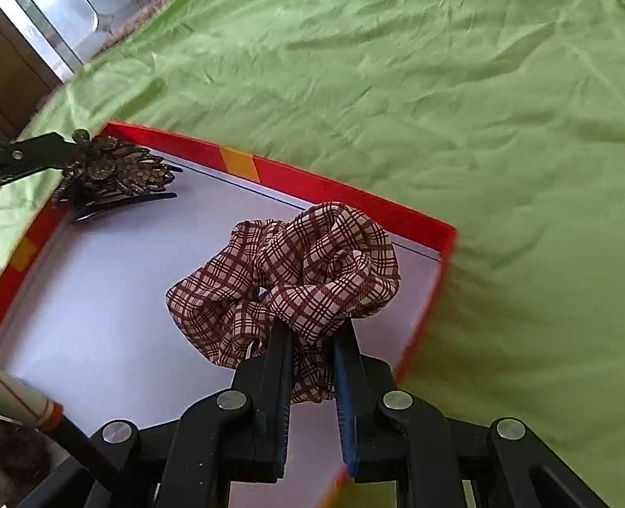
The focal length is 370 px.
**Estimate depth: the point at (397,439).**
About 6.9 cm.

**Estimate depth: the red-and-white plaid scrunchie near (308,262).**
About 11.1 cm.

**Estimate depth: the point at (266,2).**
About 31.7 cm.

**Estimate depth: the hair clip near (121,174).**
About 21.1 cm.

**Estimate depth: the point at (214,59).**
About 28.6 cm.

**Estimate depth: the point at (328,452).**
About 14.3 cm.

